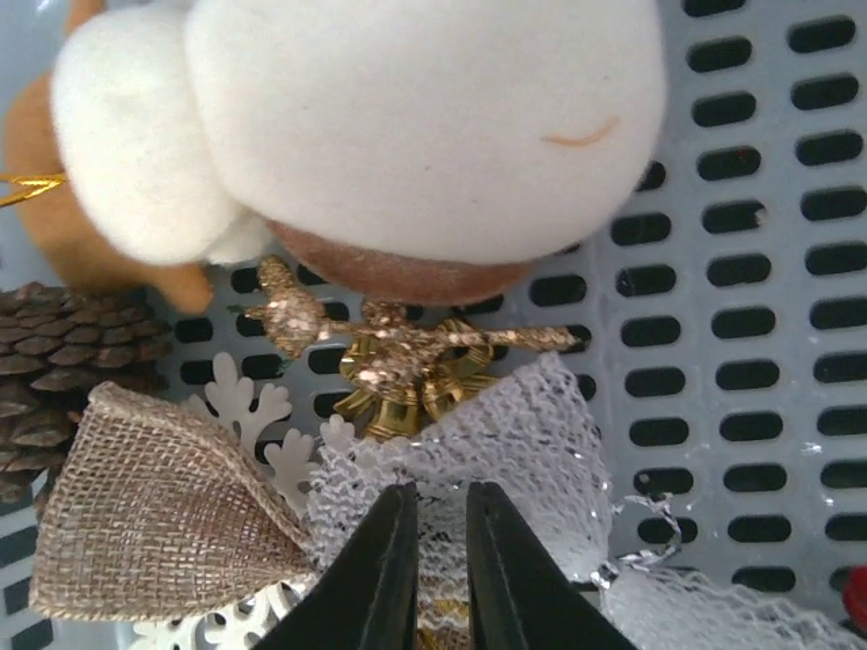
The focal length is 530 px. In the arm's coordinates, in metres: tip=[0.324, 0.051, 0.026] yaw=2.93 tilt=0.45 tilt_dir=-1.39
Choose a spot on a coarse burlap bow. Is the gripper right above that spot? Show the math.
Coarse burlap bow: pixel (149, 530)
Spot straight below the gripper: (443, 511)
Gap right in the picture ≈ -0.054 m
Gap up in the picture ≈ -0.004 m
Picture right, in the arm's axes = (cos(yaw), sin(yaw)) = (cos(2.93), sin(2.93)) = (-0.978, 0.210)
Picture up, in the arm's axes = (-sin(yaw), cos(yaw)) = (-0.210, -0.978)
Move = gap right × picture right + gap up × picture up = -0.054 × (-0.978, 0.210) + (-0.004) × (-0.210, -0.978) = (0.054, -0.007) m
Goal = tip + move = (0.324, 0.051) + (0.054, -0.007) = (0.378, 0.044) m
Length of the move = √(0.054² + (-0.007)²) = 0.054 m
Lined up (within 0.02 m)? 0.054 ≥ 0.02, so no
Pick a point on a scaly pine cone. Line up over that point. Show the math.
Scaly pine cone: pixel (54, 352)
Spot straight below the gripper: (443, 511)
Gap right in the picture ≈ -0.068 m
Gap up in the picture ≈ 0.028 m
Picture right, in the arm's axes = (cos(yaw), sin(yaw)) = (cos(2.93), sin(2.93)) = (-0.978, 0.210)
Picture up, in the arm's axes = (-sin(yaw), cos(yaw)) = (-0.210, -0.978)
Move = gap right × picture right + gap up × picture up = -0.068 × (-0.978, 0.210) + 0.028 × (-0.210, -0.978) = (0.061, -0.042) m
Goal = tip + move = (0.324, 0.051) + (0.061, -0.042) = (0.385, 0.009) m
Length of the move = √(0.061² + (-0.042)²) = 0.074 m
Lined up already (within 0.02 m)? 0.074 ≥ 0.02, so no
